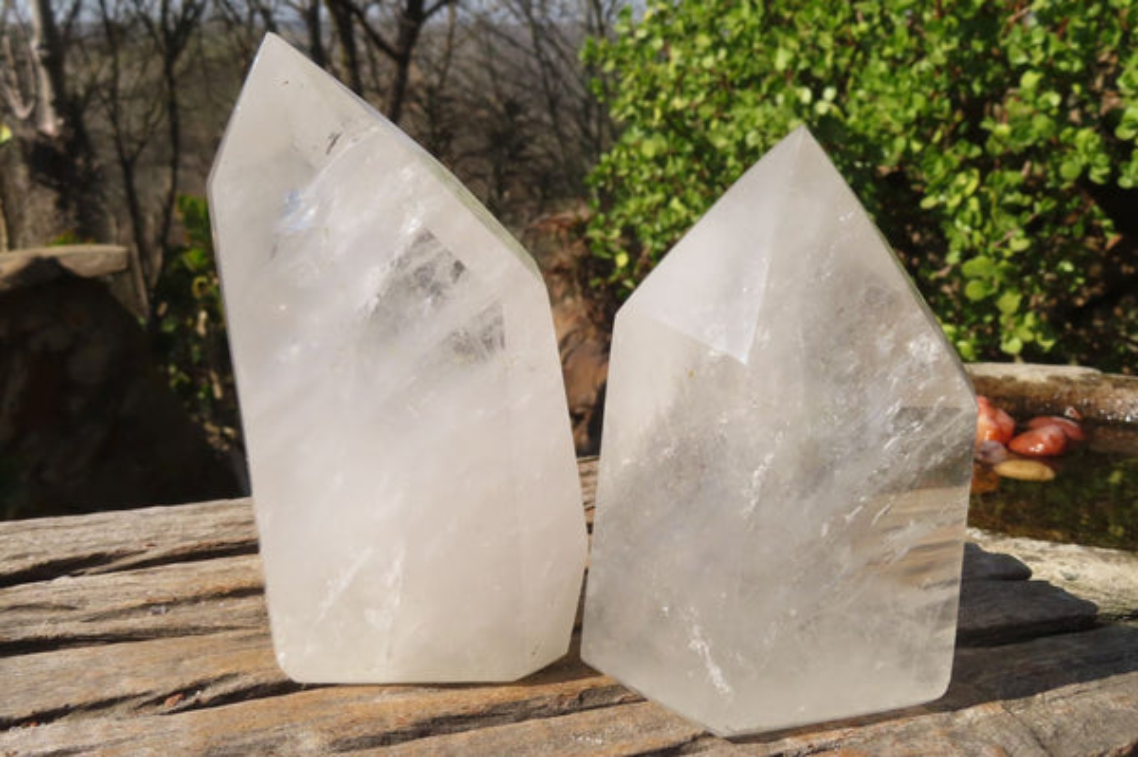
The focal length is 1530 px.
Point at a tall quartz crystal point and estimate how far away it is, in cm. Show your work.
Location: (391, 401)
Opposite edges: (283, 42), (471, 680)
Apparent size = √((471 − 283)² + (680 − 42)²) = 665 px
Physical size ≈ 16.5 cm
Depth = focal length × physical size ÷ apparent size = 1530 × 16.5 ÷ 665 = 38.0 cm
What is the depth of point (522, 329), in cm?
38.1
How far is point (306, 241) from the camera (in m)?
0.38
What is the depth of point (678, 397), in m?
0.37
